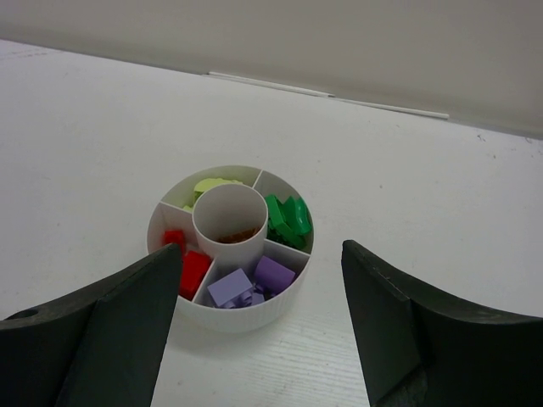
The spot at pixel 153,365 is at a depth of 11.3 cm.
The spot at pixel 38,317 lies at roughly 7.1 cm from the camera.
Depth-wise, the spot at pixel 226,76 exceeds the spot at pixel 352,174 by 12.0 cm.
